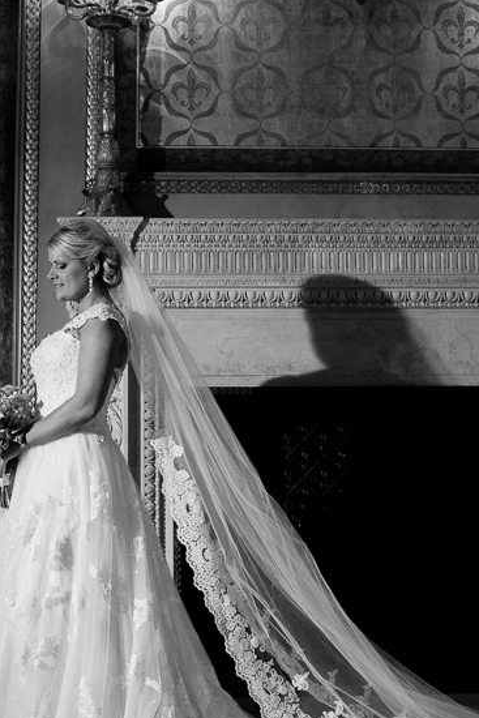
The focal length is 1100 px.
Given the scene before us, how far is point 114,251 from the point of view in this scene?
3.50 m

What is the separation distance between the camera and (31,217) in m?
4.82

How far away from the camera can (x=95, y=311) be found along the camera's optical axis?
3.40 m

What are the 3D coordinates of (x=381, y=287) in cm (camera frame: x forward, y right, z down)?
(459, 59, -30)

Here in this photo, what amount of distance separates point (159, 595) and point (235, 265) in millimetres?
1670

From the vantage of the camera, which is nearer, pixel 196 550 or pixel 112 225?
pixel 196 550

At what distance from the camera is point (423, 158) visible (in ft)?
15.9

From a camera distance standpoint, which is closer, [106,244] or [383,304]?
[106,244]

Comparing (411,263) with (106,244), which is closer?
(106,244)

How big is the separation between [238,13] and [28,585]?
2798 mm

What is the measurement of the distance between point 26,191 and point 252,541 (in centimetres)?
216

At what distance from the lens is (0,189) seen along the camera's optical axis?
4859 mm

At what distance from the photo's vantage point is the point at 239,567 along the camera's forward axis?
11.0 feet

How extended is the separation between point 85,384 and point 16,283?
1596mm

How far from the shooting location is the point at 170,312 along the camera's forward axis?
15.0 ft

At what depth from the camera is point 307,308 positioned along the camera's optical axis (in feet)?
15.1

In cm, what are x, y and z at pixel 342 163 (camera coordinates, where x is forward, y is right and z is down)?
(483, 45, -85)

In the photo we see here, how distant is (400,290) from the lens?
4597 mm

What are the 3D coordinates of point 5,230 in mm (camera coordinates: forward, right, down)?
(4835, -1007, -555)

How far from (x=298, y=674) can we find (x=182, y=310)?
181 cm

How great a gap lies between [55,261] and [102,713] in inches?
53.4
